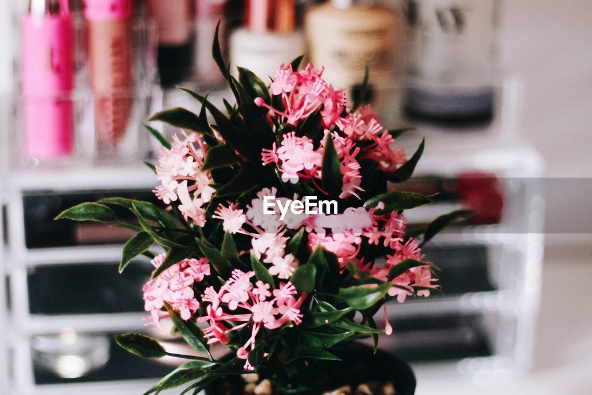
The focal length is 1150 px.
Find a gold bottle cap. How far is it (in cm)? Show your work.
Position in the image: (271, 9)
Endpoints: (245, 6), (295, 12)
Size in the image = √((295 - 245)² + (12 - 6)²) = 50 px
Actual size ≈ 2.3 cm
Depth = focal length · actual size / size in the image = 1150 · 2.3 / 50 = 52.9 cm
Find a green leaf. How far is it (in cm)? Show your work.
Position in the image: (142, 208)
Endpoints: (99, 200), (174, 220)
Size in the image = √((174 - 99)² + (220 - 200)²) = 78 px
Actual size ≈ 2.7 cm
Depth = focal length · actual size / size in the image = 1150 · 2.7 / 78 = 39.8 cm
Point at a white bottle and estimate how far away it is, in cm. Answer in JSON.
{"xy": [267, 31], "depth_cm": 52.2}
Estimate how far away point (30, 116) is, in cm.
50.7
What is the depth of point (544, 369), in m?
0.555
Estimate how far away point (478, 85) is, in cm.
55.9
